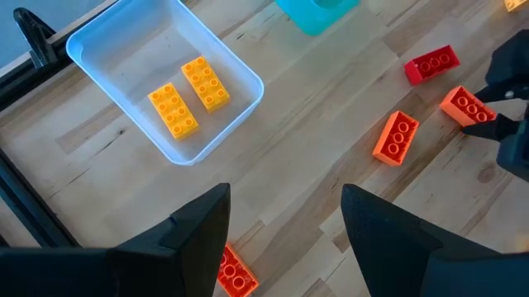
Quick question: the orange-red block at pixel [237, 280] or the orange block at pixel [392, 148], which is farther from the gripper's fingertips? orange block
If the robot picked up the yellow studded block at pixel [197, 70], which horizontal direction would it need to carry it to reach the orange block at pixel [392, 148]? right
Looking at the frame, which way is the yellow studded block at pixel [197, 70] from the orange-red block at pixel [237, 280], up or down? up
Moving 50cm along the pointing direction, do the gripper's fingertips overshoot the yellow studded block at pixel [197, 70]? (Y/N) Y
